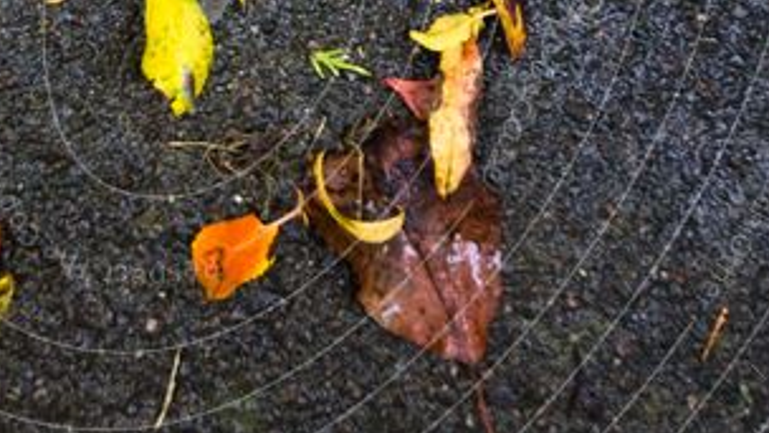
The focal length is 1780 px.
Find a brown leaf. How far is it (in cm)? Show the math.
Location: (428, 246)
Opposite edges: (365, 143), (481, 360)
Apparent size = sqrt((481 - 365)^2 + (360 - 143)^2) = 246 px
Real size: about 8.8 cm
Distance = focal length * real size / apparent size = 1780 * 8.8 / 246 = 63.7 cm
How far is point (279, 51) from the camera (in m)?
0.641
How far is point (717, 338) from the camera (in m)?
0.642
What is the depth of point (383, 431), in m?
0.634
